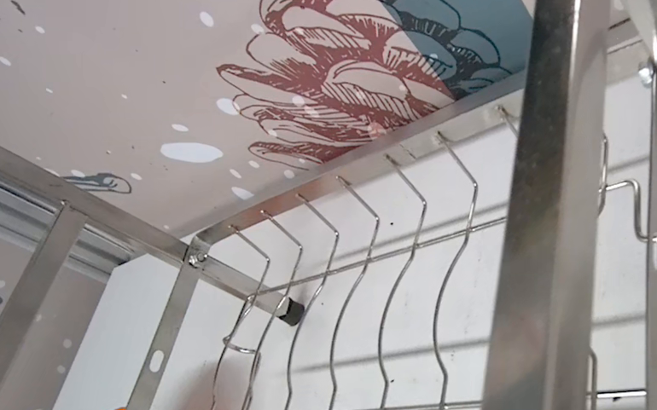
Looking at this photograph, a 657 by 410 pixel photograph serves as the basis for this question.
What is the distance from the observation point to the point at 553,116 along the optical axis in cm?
9.9

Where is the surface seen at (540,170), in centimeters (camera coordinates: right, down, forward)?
(3.6, -0.6, 9.5)

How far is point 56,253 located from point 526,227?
312mm

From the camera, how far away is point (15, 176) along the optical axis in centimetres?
35.5

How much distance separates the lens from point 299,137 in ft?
1.825

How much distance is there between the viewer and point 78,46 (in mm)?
562

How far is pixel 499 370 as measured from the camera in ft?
0.265

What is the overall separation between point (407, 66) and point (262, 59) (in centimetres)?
11.8

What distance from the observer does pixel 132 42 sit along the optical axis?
536 millimetres

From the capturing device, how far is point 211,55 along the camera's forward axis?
520mm

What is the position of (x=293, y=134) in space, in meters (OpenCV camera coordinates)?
(-0.023, -0.056, 0.557)

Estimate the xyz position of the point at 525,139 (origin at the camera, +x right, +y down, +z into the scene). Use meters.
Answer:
(0.036, -0.012, 0.102)

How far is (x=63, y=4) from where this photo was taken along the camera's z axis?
52.9 centimetres

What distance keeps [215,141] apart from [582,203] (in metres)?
0.532

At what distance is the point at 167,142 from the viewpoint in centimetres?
63.0
